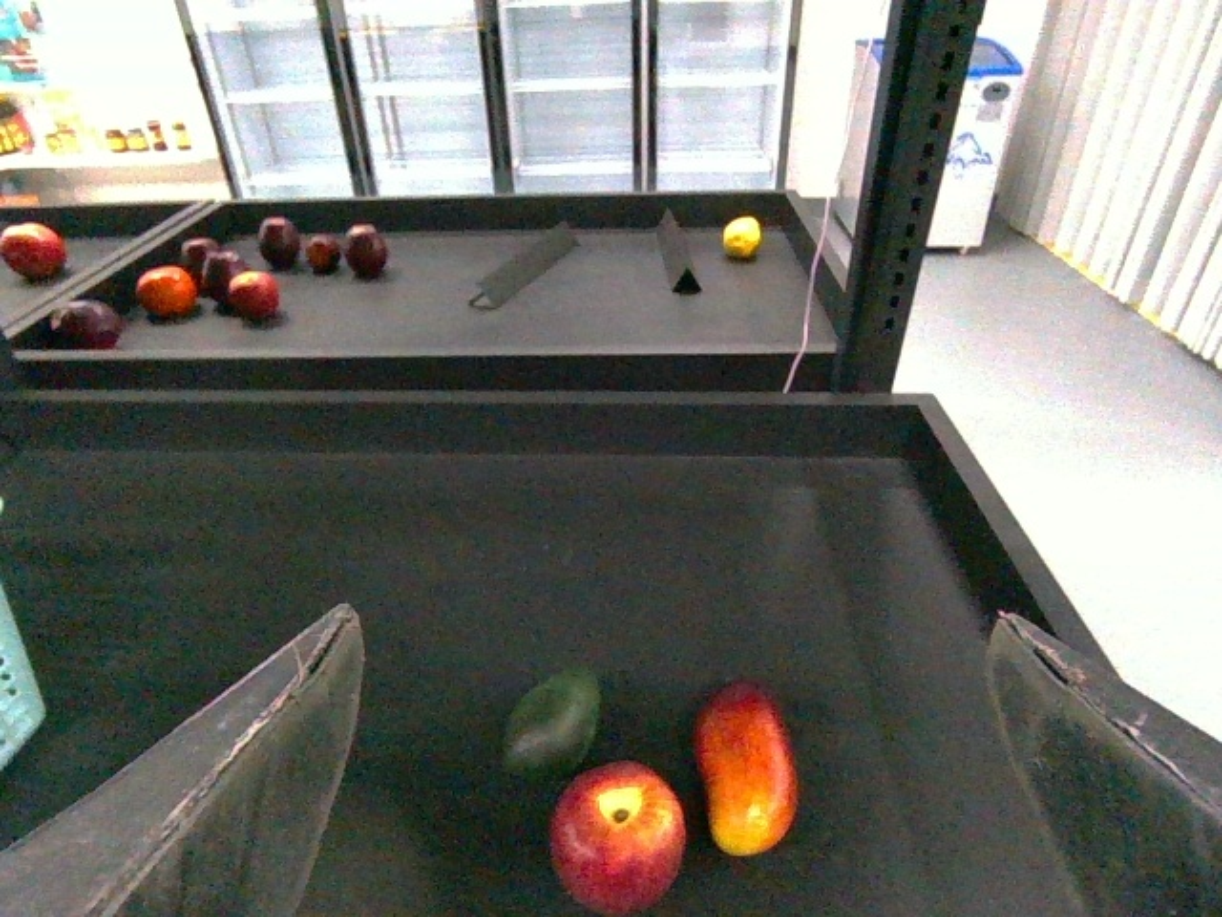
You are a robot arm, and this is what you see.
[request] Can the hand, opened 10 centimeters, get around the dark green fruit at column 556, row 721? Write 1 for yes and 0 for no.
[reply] 1
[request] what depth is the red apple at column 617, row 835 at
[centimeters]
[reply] roughly 43.7 centimeters
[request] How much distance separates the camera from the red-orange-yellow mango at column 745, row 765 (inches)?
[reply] roughly 19.1 inches
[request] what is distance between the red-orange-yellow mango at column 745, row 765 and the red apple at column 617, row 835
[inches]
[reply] roughly 3.9 inches
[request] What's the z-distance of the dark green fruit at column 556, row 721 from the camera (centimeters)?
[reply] roughly 51.5 centimeters
